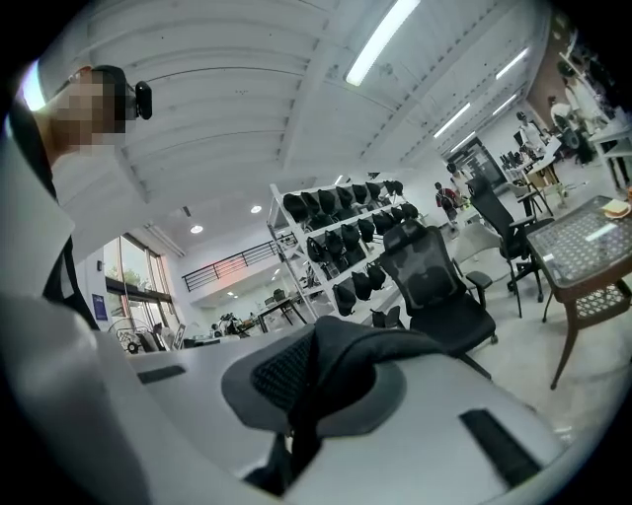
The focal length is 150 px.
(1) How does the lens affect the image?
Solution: The wide-angle lens bends straight lines and leaves the corners dark.
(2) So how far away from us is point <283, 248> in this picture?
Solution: Point <283, 248> sits about 1.64 metres away.
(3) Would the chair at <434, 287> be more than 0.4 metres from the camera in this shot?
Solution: Yes.
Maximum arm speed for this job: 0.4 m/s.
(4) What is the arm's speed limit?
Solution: 0.4 m/s
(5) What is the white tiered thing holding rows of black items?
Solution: It is a white storage rack.
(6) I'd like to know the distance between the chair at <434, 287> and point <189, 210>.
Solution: approx 6.09 metres
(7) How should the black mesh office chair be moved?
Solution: Hold its frame and roll it slowly.
